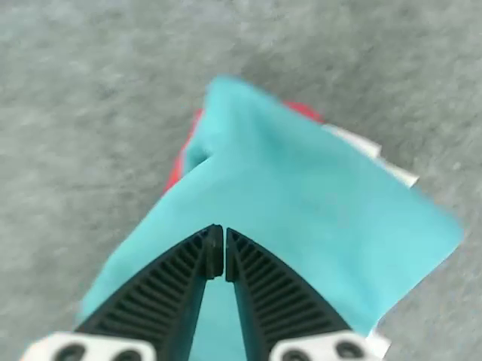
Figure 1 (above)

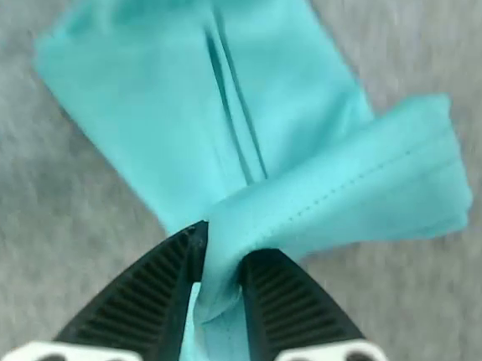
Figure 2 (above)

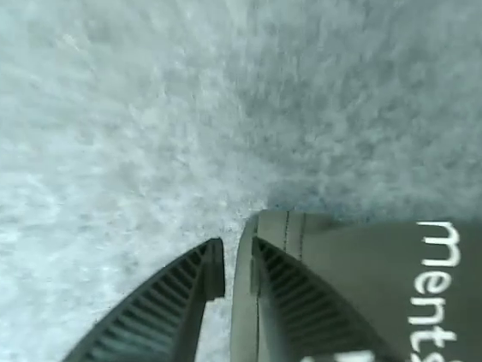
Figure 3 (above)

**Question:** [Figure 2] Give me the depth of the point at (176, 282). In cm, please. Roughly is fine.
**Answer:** Around 10 centimetres

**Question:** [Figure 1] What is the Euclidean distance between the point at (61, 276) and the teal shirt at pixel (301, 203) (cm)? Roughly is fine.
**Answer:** Around 17 centimetres

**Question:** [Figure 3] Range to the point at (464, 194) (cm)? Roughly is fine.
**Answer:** Around 16 centimetres

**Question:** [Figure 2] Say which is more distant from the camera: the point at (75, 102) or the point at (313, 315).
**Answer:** The point at (75, 102)

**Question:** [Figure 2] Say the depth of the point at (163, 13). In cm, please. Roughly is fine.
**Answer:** Around 19 centimetres

